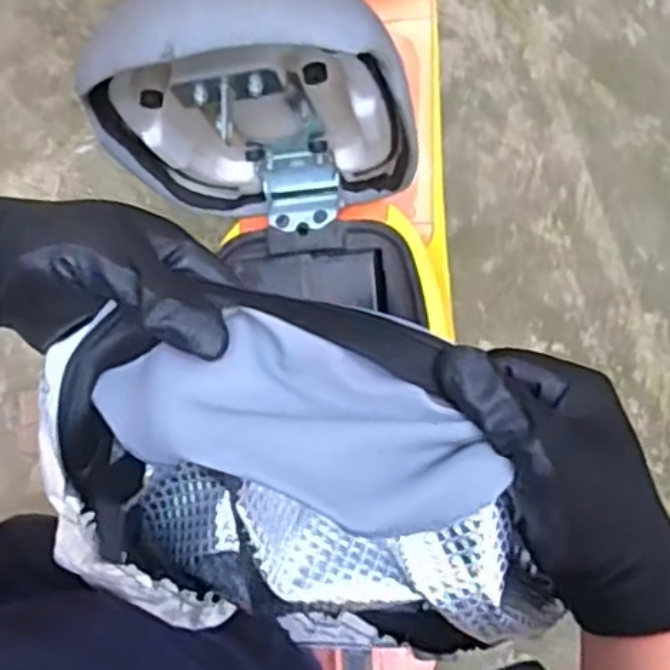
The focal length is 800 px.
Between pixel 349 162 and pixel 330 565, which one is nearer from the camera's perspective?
pixel 330 565

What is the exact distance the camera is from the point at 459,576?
37.7 cm

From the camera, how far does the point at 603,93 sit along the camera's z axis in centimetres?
168.1

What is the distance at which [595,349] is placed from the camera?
5.256 feet

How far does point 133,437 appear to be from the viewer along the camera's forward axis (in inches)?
12.71

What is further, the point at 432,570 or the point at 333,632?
the point at 333,632

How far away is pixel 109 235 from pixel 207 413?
3.27 inches

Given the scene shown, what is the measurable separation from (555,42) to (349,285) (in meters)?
1.085

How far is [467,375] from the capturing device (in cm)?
35.6

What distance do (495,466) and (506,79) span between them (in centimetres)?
145.3

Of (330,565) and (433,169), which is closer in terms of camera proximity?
(330,565)

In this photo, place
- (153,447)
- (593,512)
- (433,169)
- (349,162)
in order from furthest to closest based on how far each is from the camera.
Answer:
1. (433,169)
2. (349,162)
3. (593,512)
4. (153,447)

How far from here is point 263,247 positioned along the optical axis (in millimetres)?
886

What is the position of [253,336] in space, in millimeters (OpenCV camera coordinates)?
(-35, 0, 337)

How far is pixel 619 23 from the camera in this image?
169.3 centimetres

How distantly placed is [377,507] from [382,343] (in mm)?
72

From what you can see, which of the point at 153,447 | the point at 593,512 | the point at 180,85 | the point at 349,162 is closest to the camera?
the point at 153,447

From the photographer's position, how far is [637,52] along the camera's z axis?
1.692 m

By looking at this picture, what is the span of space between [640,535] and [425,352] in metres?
0.113

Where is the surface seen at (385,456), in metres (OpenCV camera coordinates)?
(0.019, 0.049, 0.339)

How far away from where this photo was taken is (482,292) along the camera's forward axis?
5.169 ft

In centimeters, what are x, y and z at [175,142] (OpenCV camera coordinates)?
(-15.8, -19.1, 76.3)

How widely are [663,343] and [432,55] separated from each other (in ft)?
2.432
